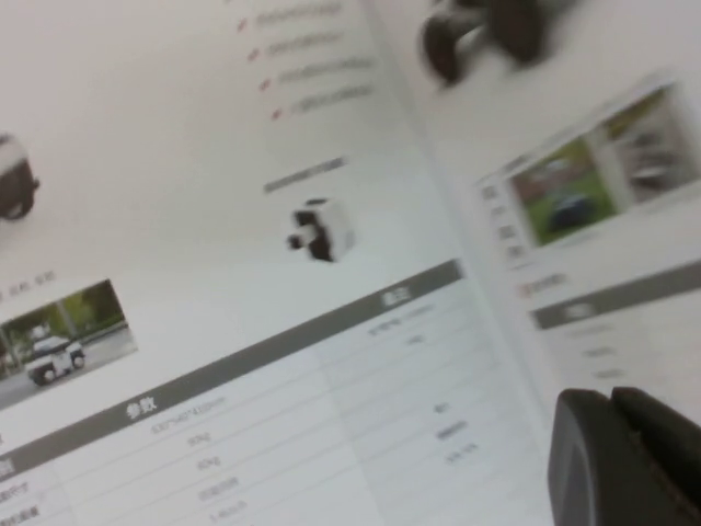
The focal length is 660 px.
Give me the depth of the printed table at (275, 362). Measure in centimeters. Number only. 20.9
From where this photo was taken, how far away is the spot at (459, 115)? Measure in centimeters. Number only. 24.9
Compare the depth of the spot at (632, 473) and the spot at (89, 378); which is closer to the camera? spot at (632, 473)
